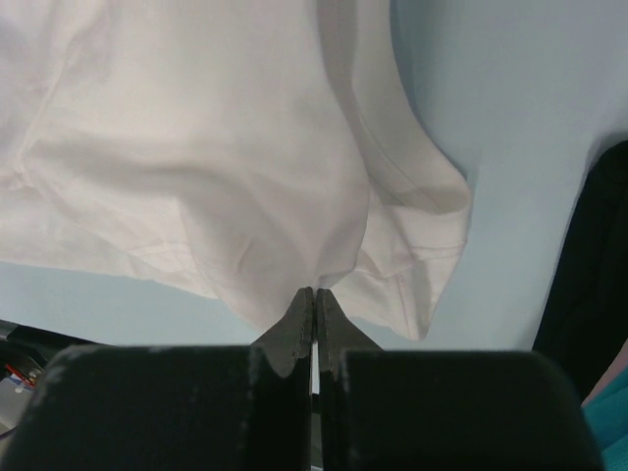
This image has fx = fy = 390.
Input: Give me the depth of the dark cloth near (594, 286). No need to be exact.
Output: 6 in
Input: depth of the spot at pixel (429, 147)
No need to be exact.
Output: 6 in
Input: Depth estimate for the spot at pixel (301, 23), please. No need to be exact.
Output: 6 in
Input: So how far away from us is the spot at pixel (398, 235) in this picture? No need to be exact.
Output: 7 in
